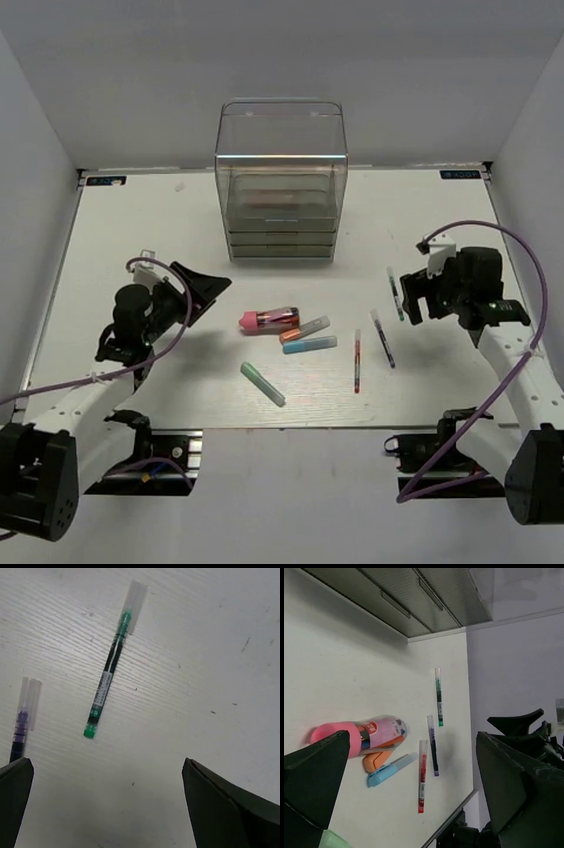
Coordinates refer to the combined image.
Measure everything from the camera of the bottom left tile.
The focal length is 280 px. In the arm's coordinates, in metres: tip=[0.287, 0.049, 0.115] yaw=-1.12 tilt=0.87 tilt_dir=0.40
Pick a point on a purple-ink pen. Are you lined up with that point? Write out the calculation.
Purple-ink pen: at (24, 719)
Going straight down, the gripper lands at: (105, 750)
Error right in the picture ≈ -0.070 m
Error up in the picture ≈ 0.027 m
Picture right, in the arm's axes = (cos(yaw), sin(yaw)) = (cos(-1.12), sin(-1.12)) = (0.436, -0.900)
Picture up, in the arm's axes = (-sin(yaw), cos(yaw)) = (0.900, 0.436)
Move = error right × picture right + error up × picture up = -0.070 × (0.436, -0.900) + 0.027 × (0.900, 0.436) = (-0.006, 0.075) m
Goal = tip + move = (0.287, 0.049) + (-0.006, 0.075) = (0.281, 0.124) m
Distance to move = √((-0.006)² + 0.075²) = 0.075 m
Lined up (within 0.02 m)? 0.075 ≥ 0.02, so no
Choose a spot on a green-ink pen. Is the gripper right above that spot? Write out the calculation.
Green-ink pen: at (111, 672)
Going straight down, the gripper lands at: (105, 750)
Error right in the picture ≈ 0.004 m
Error up in the picture ≈ 0.068 m
Picture right, in the arm's axes = (cos(yaw), sin(yaw)) = (cos(-1.12), sin(-1.12)) = (0.436, -0.900)
Picture up, in the arm's axes = (-sin(yaw), cos(yaw)) = (0.900, 0.436)
Move = error right × picture right + error up × picture up = 0.004 × (0.436, -0.900) + 0.068 × (0.900, 0.436) = (0.063, 0.026) m
Goal = tip + move = (0.287, 0.049) + (0.063, 0.026) = (0.350, 0.075) m
Distance to move = √(0.063² + 0.026²) = 0.068 m
Lined up (within 0.02 m)? 0.068 ≥ 0.02, so no
